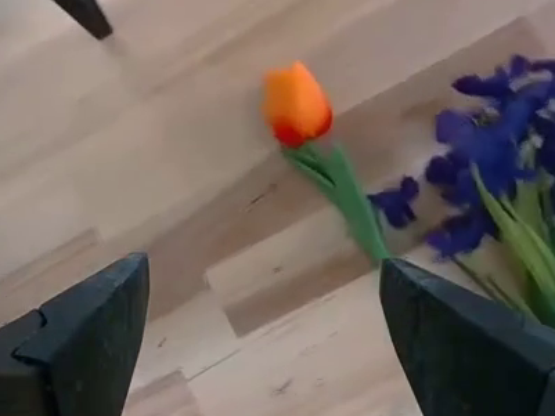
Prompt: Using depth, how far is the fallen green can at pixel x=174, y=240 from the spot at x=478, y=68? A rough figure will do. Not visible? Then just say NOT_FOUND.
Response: NOT_FOUND

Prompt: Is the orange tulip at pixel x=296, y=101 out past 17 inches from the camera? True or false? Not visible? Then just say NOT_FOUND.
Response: False.

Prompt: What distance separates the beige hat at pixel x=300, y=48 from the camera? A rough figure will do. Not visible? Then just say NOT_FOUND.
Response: NOT_FOUND

